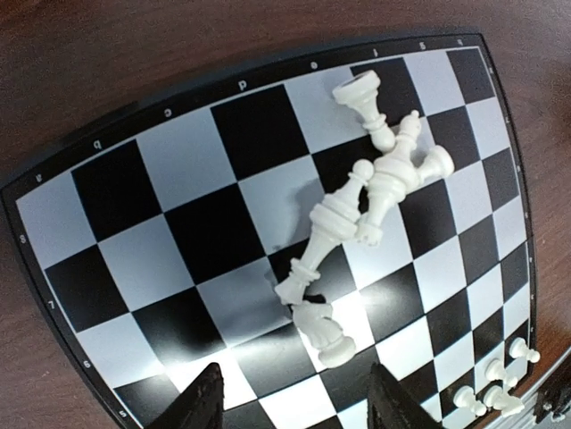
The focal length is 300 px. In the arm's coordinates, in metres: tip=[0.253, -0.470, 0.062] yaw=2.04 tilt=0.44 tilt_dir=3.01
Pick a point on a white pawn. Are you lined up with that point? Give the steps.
White pawn: pixel (358, 94)
Where the gripper would land: (277, 339)
Gap right in the image ~ 0.027 m
Gap up in the image ~ 0.100 m
Image right, in the arm's axes = (cos(yaw), sin(yaw)) = (cos(2.04), sin(2.04)) = (-0.452, 0.892)
Image up, in the arm's axes = (-sin(yaw), cos(yaw)) = (-0.892, -0.452)
Move = gap right * image right + gap up * image up = 0.027 * (-0.452, 0.892) + 0.100 * (-0.892, -0.452) = (-0.101, -0.021) m
New position = tip + move = (0.253, -0.470) + (-0.101, -0.021) = (0.152, -0.491) m
Distance to move = sqrt((-0.101)**2 + (-0.021)**2) = 0.103 m
Lined up (within 0.02 m)? 0.103 >= 0.02, so no
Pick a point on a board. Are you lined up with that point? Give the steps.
Board: pixel (159, 223)
Where the gripper would land: (277, 339)
Gap right in the image ~ -0.047 m
Gap up in the image ~ 0.052 m
Image right, in the arm's axes = (cos(yaw), sin(yaw)) = (cos(2.04), sin(2.04)) = (-0.452, 0.892)
Image up, in the arm's axes = (-sin(yaw), cos(yaw)) = (-0.892, -0.452)
Move = gap right * image right + gap up * image up = -0.047 * (-0.452, 0.892) + 0.052 * (-0.892, -0.452) = (-0.025, -0.065) m
New position = tip + move = (0.253, -0.470) + (-0.025, -0.065) = (0.228, -0.535) m
Distance to move = sqrt((-0.025)**2 + (-0.065)**2) = 0.070 m
Lined up (within 0.02 m)? 0.070 >= 0.02, so no
